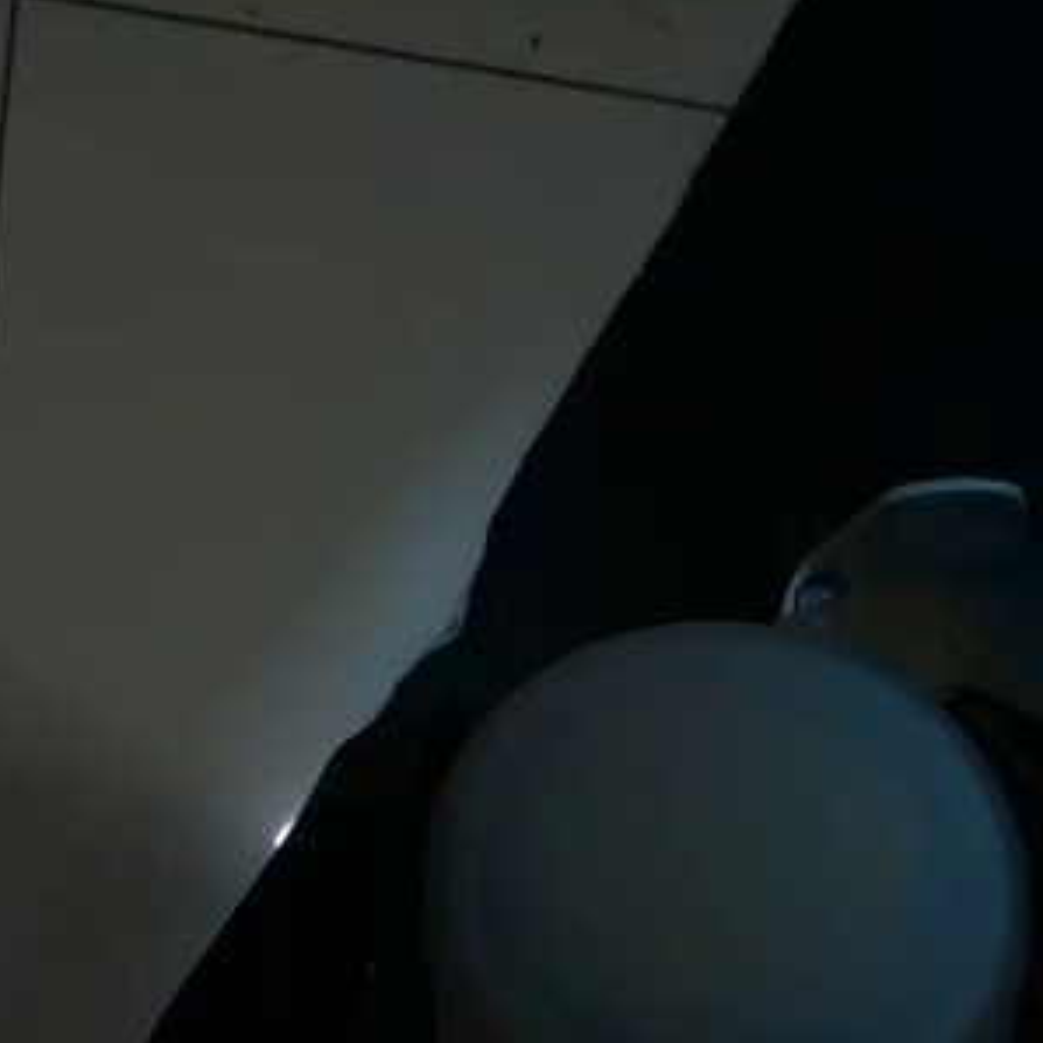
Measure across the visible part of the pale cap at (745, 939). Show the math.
True span ≈ 3.4 cm
Edges: (432, 939), (1023, 939)
Span in the image = 1023 − 432 = 591 px
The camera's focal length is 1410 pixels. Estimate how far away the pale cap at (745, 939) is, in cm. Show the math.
Distance = focal length × true span ÷ span in the image = 1410 × 3.4 ÷ 591 = 8.1 cm
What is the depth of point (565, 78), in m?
0.591
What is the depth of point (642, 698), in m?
0.091
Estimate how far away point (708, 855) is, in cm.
8.0
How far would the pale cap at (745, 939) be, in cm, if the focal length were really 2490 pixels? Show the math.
Distance = focal length × true span ÷ span in the image = 2490 × 3.4 ÷ 591 = 14.3 cm
